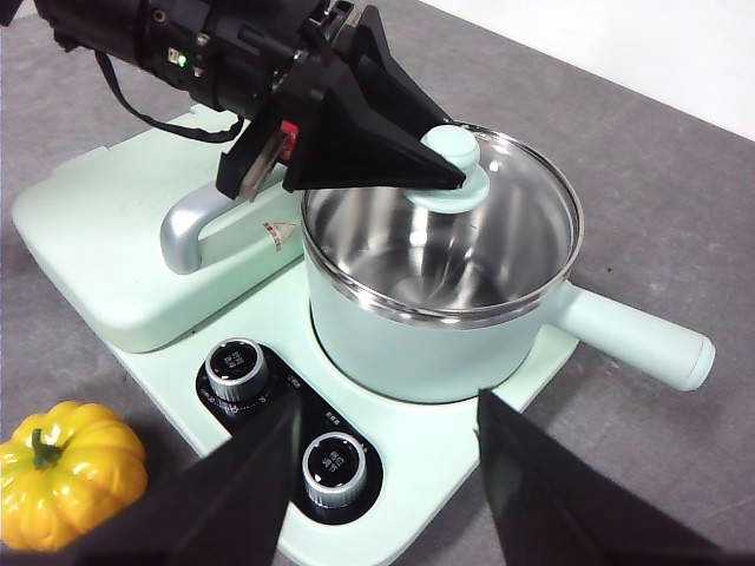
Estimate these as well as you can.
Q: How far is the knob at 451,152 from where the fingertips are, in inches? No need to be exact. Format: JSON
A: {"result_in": 7}
